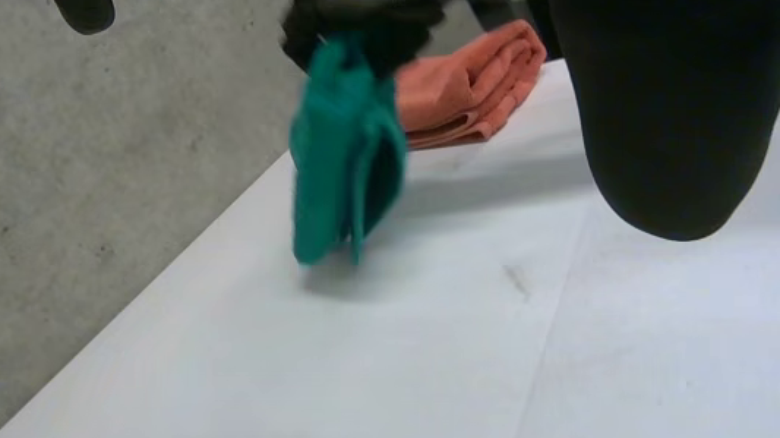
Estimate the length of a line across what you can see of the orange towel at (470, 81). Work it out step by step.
True span ≈ 10.7 cm
Edge pixels: (458, 49), (492, 135)
Span in pixels = √((492 − 458)² + (135 − 49)²) = 92 px
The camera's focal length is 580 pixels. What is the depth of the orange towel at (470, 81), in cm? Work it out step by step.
Distance = focal length × true span / span in pixels = 580 × 10.7 / 92 = 67.5 cm
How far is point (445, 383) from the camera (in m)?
0.362
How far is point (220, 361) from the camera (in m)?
0.508
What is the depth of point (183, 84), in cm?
85.2
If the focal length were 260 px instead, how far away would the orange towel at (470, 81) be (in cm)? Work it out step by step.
Distance = focal length × true span / span in pixels = 260 × 10.7 / 92 = 30.2 cm
